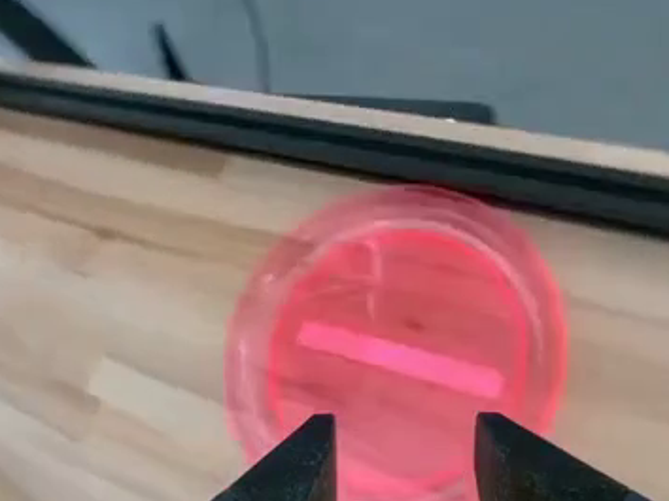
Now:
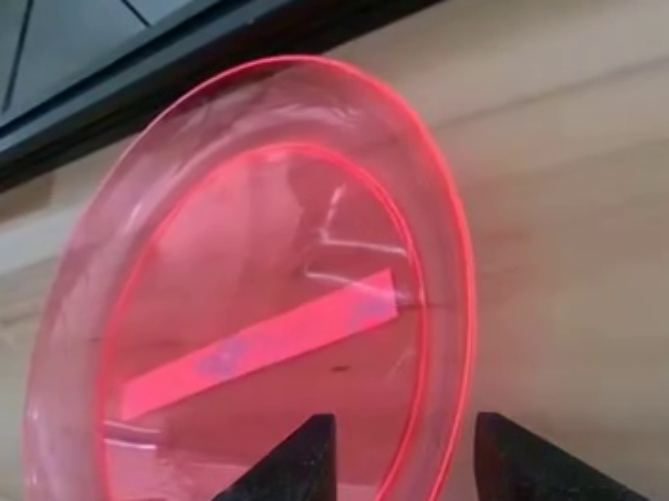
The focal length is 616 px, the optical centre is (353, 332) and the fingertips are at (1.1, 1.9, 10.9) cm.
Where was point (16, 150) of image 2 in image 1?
[213, 135]
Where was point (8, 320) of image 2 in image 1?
[161, 247]
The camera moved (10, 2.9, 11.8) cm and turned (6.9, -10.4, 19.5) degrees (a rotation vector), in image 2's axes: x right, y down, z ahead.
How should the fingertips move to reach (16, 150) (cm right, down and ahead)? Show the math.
Match in image 1: (213, 135)
Lens distortion: small
Corrected for the turn = (213, 135) rotated by (-6.9, 10.4, -19.5) degrees = (285, 254)
Disparity in x = 285 - 16 = 269 px
Pixels from centre = 285 - 353 = -68 px
Depth = (focal length * move right - pixels from centre * move ahead) / disparity = (616 * 10 - (-68) * 11.8) / 269 = (6160 - (-802.4)) / 269 = 6962.4 / 269 = 25.9 cm
Right of the camera: about -14.4 cm
Down from the camera: about -7.7 cm
Offset = (right, down, depth) - fingertips = (-14.4, -7.7, 25.9) - (1.1, 1.9, 10.9) = (-15.5, -9.6, 15.0) cm
Is that point where the fingertips would close? no
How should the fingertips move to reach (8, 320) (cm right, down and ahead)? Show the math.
Match in image 1: (161, 247)
Lens distortion: small
Corrected for the turn = (161, 247) rotated by (-6.9, 10.4, -19.5) degrees = (273, 370)
Disparity in x = 273 - 8 = 265 px
Pixels from centre = 273 - 353 = -80 px
Depth = (focal length * move right - pixels from centre * move ahead) / disparity = (616 * 10 - (-80) * 11.8) / 265 = (6160 - (-944)) / 265 = 7104 / 265 = 26.8 cm
Right of the camera: about -15.2 cm
Down from the camera: about -0.5 cm
Offset = (right, down, depth) - fingertips = (-15.2, -0.5, 26.8) - (1.1, 1.9, 10.9) = (-16.3, -2.4, 15.9) cm
Is that point where the fingertips would close? no
